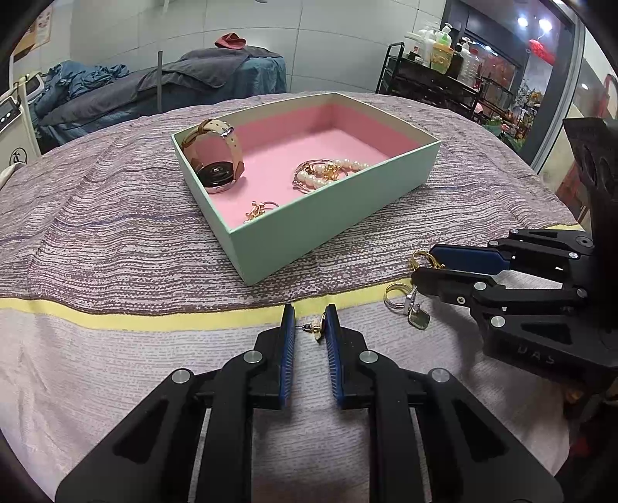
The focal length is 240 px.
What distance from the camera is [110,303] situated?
0.363ft

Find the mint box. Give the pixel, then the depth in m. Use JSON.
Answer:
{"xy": [328, 228], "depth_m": 0.152}

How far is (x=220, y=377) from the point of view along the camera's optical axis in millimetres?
63

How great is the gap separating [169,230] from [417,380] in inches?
7.06

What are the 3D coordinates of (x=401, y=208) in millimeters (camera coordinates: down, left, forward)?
(-35, -79, 189)

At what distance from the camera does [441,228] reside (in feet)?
0.581

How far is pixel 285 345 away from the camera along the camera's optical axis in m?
0.085

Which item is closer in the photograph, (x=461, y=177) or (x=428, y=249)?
(x=428, y=249)

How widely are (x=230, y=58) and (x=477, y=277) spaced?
89.5cm

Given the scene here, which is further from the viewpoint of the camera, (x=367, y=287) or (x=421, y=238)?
(x=421, y=238)

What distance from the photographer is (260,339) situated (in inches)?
3.52

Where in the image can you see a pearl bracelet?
(328, 174)

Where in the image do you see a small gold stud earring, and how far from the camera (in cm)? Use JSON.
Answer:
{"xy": [318, 328], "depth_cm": 12.3}

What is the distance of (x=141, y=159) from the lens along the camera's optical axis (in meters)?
0.211

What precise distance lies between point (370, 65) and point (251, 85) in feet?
2.422

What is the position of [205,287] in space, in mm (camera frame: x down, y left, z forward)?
(23, 62, 133)

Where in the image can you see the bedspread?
[97, 240]

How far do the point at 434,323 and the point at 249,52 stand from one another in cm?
101.2

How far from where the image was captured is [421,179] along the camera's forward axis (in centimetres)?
20.1

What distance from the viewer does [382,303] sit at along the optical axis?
13.4 cm

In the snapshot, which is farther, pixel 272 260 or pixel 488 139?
pixel 488 139

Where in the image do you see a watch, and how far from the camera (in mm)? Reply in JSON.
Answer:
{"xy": [216, 159], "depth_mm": 211}
